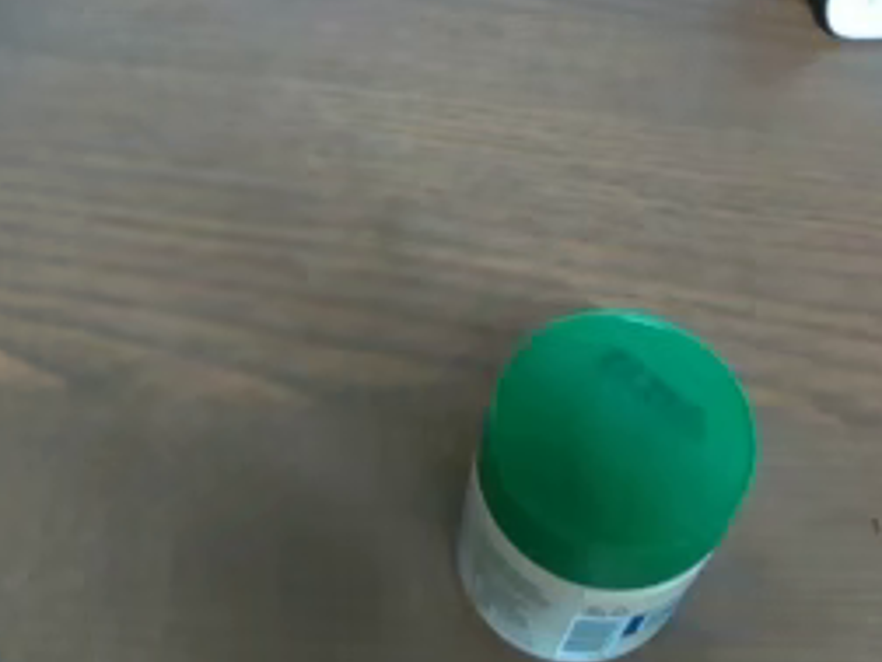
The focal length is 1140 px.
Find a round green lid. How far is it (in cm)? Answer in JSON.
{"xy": [621, 429], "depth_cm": 27.0}
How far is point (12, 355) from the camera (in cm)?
35.3
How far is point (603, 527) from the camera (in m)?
0.261
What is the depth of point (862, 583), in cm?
35.1
